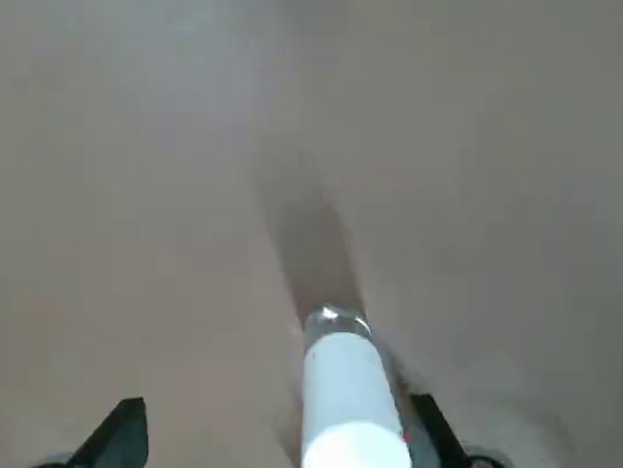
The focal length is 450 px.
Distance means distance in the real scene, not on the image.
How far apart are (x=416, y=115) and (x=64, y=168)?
0.985 feet

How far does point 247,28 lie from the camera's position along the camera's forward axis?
1.166 ft

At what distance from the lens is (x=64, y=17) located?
1.157 ft

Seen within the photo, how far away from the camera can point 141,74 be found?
0.362 m

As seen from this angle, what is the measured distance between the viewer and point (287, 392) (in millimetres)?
420

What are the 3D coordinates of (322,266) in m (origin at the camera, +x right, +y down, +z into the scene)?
(0.010, 0.029, 0.394)

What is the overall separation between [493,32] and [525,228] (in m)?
0.164

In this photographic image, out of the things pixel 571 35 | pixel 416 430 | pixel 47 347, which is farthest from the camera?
pixel 47 347

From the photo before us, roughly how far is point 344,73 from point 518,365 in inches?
12.13

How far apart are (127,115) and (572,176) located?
0.379 m

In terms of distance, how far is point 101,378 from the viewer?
1.366 feet

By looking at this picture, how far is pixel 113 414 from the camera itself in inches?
4.95

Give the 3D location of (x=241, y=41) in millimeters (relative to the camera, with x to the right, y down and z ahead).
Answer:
(-56, -154, 357)

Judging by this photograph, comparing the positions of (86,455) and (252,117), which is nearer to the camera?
(86,455)

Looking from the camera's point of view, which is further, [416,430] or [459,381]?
[459,381]

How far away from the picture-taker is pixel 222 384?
0.418 m

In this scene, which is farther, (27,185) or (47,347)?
(47,347)

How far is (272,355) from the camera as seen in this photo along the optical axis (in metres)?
0.412

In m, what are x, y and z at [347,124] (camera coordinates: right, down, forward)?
(0.030, -0.090, 0.371)

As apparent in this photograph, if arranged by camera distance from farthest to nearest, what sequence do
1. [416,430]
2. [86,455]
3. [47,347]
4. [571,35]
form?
[47,347]
[571,35]
[416,430]
[86,455]

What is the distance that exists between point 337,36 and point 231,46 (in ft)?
0.279

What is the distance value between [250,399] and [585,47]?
419 mm

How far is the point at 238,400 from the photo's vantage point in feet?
1.382
